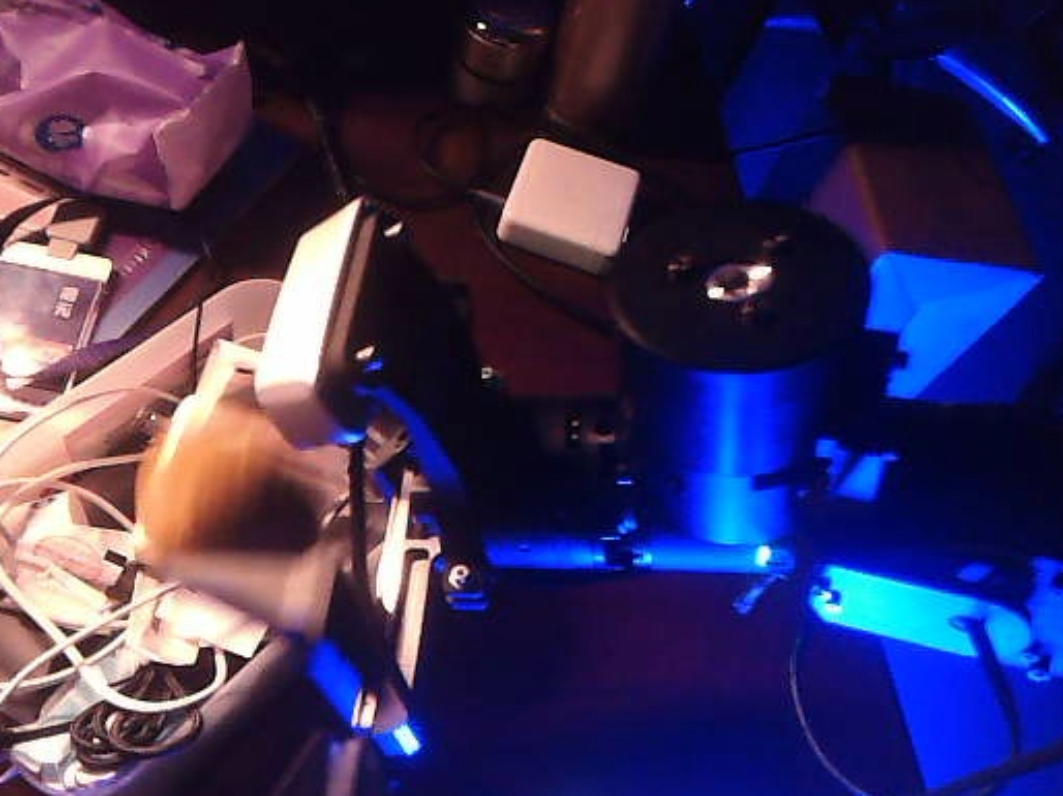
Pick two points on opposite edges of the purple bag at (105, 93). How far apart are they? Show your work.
True span: about 9.7 cm
Opposite edges: (72, 185), (131, 24)
Span in pixels = sqrt((131 - 72)^2 + (185 - 24)^2) = 171 px
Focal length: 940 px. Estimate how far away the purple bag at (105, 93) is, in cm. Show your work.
Distance = focal length * true span / span in pixels = 940 * 9.7 / 171 = 53.3 cm
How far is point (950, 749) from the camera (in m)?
1.29
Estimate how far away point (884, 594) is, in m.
0.26
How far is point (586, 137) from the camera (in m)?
0.67
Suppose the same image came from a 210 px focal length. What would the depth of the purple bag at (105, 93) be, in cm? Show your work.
Distance = focal length * true span / span in pixels = 210 * 9.7 / 171 = 11.9 cm
